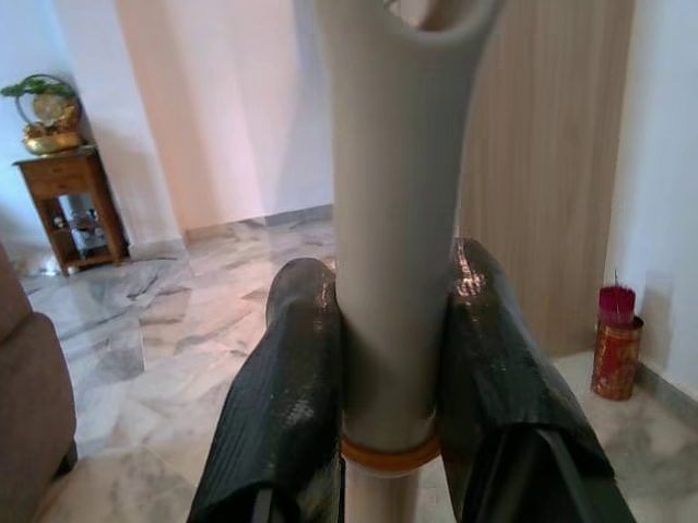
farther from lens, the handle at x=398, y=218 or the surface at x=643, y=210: The surface at x=643, y=210.
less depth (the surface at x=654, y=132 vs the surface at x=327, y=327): The surface at x=327, y=327.
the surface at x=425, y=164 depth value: 6cm.
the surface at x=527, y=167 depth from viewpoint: 108cm.
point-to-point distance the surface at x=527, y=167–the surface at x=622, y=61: 31cm.
